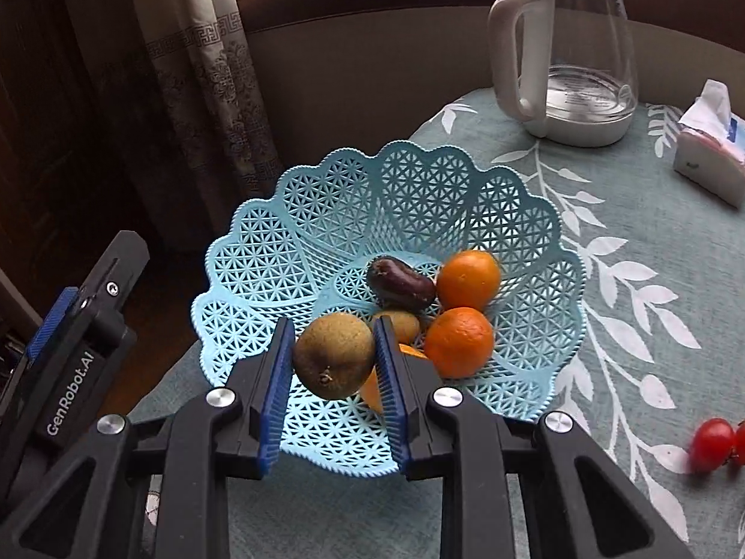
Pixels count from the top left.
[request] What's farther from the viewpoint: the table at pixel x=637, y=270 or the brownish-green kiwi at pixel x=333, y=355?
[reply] table
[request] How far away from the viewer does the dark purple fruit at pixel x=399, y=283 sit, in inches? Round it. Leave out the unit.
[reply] 8
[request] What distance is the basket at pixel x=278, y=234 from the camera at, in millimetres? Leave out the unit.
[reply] 259
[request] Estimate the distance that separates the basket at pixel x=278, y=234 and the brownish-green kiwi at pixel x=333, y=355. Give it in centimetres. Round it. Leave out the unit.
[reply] 16
